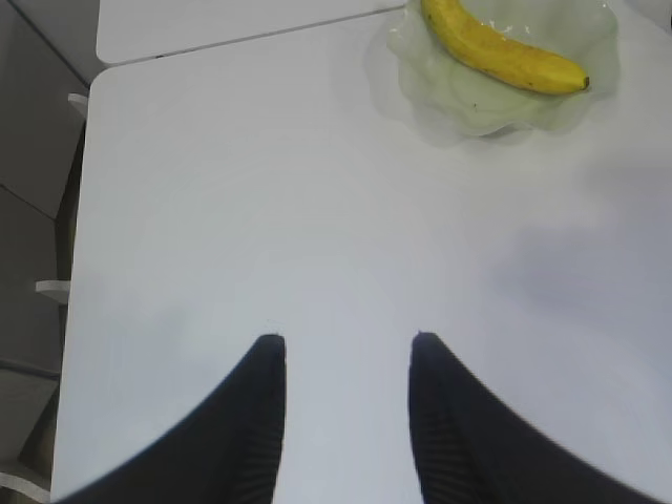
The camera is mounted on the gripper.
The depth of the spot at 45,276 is 1285 millimeters.
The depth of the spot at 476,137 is 525 millimeters.
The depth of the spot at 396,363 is 446 millimeters.
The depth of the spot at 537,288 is 454 millimeters.
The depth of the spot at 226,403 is 87 millimeters.
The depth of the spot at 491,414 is 84 millimeters.
